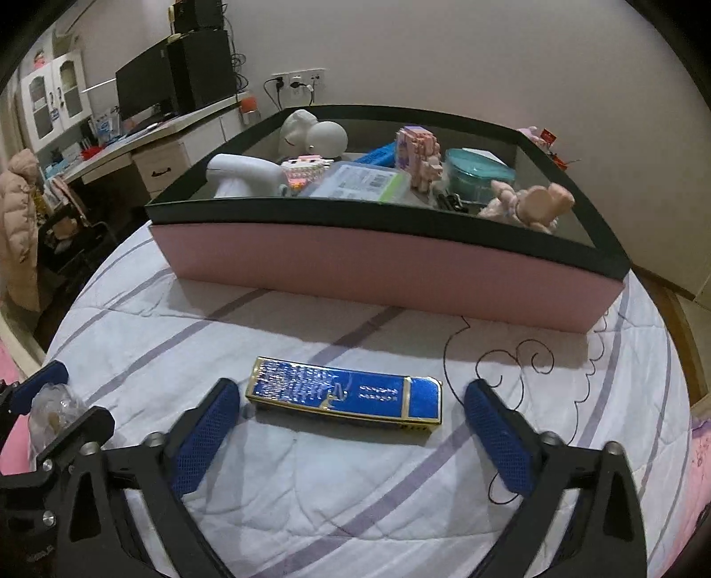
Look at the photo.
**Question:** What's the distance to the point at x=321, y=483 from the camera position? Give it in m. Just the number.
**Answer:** 0.091

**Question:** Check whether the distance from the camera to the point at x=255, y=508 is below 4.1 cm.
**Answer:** No

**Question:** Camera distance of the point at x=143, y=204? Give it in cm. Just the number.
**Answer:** 161.9

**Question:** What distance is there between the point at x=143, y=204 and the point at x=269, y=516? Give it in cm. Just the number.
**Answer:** 240.1

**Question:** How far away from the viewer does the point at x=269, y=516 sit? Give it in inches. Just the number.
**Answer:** 3.2

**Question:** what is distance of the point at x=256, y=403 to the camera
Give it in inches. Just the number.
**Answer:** 4.4

